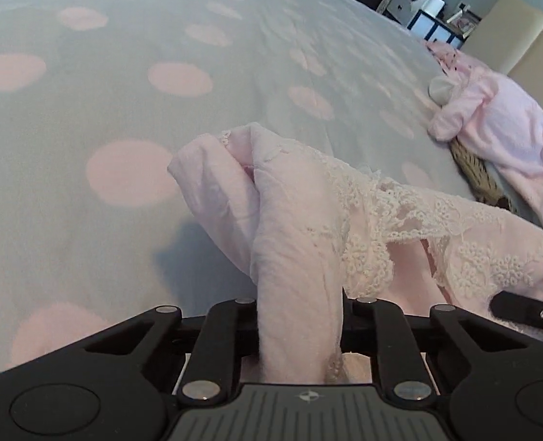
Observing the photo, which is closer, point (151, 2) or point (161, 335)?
point (161, 335)

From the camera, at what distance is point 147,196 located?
9.59 inches

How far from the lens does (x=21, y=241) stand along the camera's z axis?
18.1 centimetres

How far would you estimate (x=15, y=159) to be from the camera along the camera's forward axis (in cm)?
20.6

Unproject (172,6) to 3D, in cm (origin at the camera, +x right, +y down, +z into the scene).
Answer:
(-16.2, -32.8, 48.1)

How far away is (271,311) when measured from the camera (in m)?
0.099

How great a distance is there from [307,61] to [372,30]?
0.629m

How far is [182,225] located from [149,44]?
10.31 inches

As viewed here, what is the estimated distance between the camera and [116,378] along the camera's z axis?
0.063 meters

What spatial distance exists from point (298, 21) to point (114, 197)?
648 mm

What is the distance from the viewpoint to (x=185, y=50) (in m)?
0.400

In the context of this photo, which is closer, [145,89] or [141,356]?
[141,356]

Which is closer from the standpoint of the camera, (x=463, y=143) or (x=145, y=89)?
(x=145, y=89)

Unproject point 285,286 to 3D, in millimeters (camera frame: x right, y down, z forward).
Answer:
(4, 19, 102)

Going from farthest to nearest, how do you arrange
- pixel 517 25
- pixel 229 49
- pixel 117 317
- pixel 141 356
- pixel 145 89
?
pixel 517 25, pixel 229 49, pixel 145 89, pixel 117 317, pixel 141 356

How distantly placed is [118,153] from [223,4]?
18.69 inches

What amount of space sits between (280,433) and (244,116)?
336mm

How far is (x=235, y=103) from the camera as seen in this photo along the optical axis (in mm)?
367

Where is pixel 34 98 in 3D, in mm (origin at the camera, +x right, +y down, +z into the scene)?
(-204, -98, 247)

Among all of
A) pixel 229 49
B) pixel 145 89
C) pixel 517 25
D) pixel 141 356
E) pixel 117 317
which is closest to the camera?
pixel 141 356

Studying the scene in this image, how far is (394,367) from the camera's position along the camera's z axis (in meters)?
0.068

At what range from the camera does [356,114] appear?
1.592 ft

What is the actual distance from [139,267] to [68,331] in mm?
61
